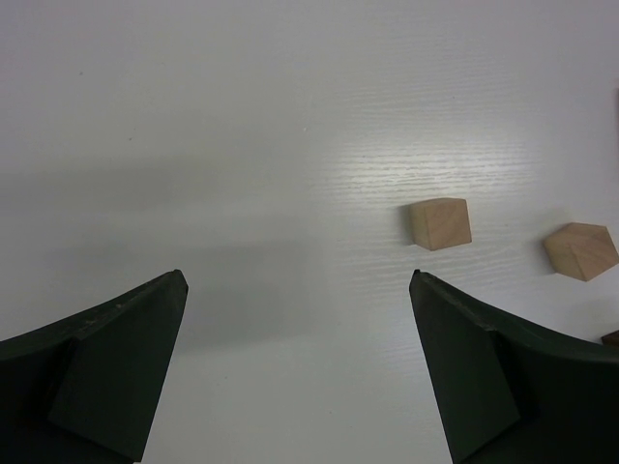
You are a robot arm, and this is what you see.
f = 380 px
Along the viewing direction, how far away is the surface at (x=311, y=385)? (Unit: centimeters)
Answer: 28.4 cm, roughly.
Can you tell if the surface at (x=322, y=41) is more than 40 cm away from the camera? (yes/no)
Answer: no
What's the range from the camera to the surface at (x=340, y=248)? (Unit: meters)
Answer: 0.273 m from the camera.
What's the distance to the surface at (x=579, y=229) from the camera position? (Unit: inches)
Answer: About 10.7 in from the camera.
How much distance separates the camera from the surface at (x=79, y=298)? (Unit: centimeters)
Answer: Depth: 26.0 cm.
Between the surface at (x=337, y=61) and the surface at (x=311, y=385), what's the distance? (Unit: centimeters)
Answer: About 23.4 cm.
